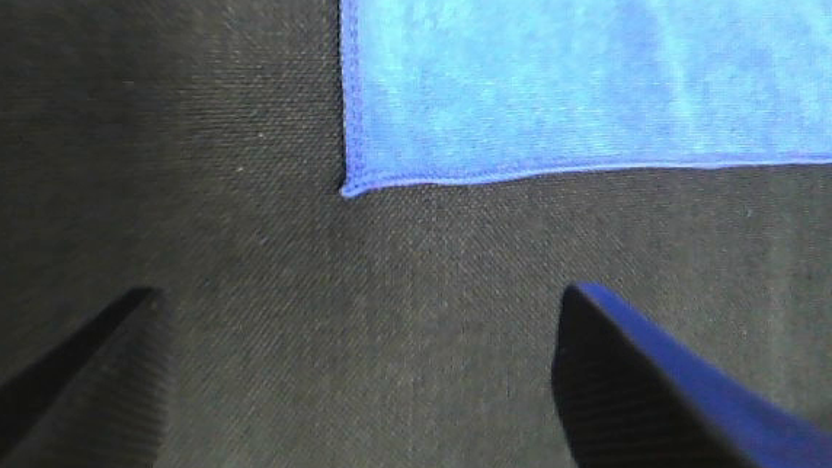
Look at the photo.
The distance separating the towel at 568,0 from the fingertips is 16.8 cm.
